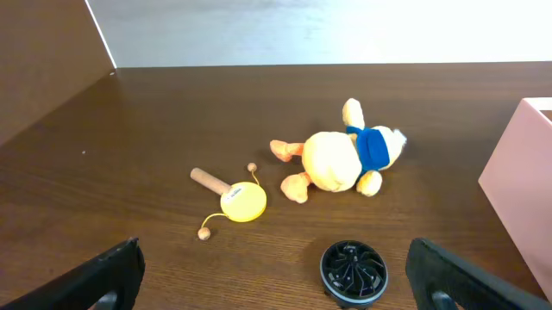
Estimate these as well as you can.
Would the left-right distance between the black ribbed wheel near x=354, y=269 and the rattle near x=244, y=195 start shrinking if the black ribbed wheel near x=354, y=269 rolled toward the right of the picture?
no
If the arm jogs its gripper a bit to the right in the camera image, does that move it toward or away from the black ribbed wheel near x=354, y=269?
toward
